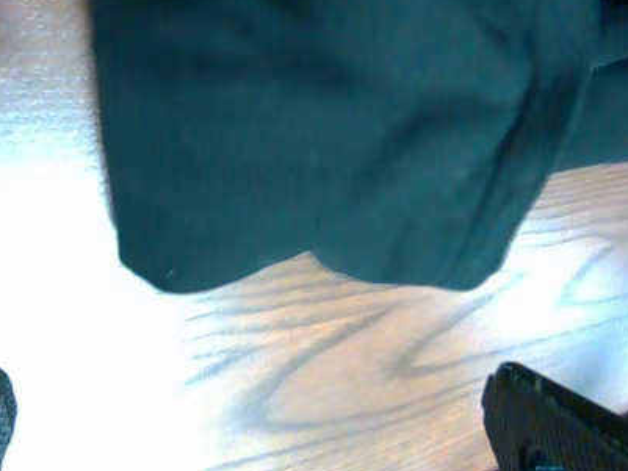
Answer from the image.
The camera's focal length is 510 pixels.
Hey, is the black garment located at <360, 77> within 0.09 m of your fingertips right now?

No.

